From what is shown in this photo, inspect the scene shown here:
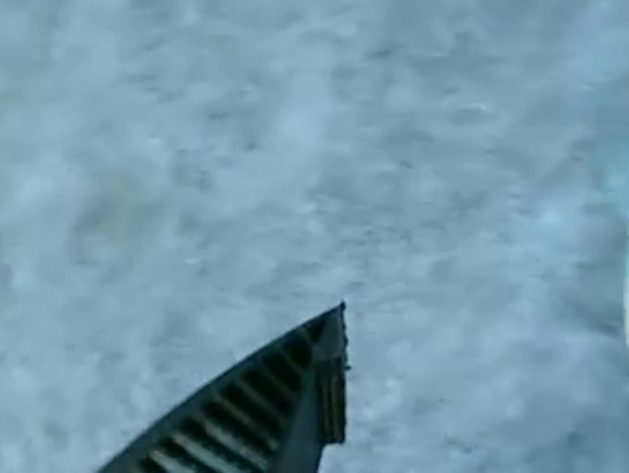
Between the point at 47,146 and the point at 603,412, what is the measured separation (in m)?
0.13

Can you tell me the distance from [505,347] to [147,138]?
8.5 cm

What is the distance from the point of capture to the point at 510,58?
5.56 inches

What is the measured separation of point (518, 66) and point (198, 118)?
2.61 inches

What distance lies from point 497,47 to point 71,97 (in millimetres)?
94

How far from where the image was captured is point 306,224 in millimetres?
167

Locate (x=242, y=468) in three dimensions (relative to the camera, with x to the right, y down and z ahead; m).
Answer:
(-0.008, 0.027, 0.099)

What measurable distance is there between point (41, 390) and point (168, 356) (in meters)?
0.04

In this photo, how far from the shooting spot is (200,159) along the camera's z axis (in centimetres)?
17.4

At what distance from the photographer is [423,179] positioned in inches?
6.04

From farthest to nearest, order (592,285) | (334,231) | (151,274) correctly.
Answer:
(151,274) > (334,231) > (592,285)

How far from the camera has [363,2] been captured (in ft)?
0.50

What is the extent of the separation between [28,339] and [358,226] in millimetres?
92

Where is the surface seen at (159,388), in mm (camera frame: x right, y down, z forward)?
(-34, 34, 192)

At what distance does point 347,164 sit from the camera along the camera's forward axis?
0.16 meters

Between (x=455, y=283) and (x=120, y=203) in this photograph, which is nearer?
(x=455, y=283)

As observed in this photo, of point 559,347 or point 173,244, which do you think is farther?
point 173,244

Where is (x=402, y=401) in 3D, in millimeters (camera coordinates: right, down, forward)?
(17, 32, 165)

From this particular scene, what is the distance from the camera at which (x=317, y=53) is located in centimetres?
15.8

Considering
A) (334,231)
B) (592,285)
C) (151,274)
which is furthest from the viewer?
(151,274)

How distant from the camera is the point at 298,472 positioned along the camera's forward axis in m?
0.11

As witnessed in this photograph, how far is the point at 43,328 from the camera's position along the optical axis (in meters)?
0.20
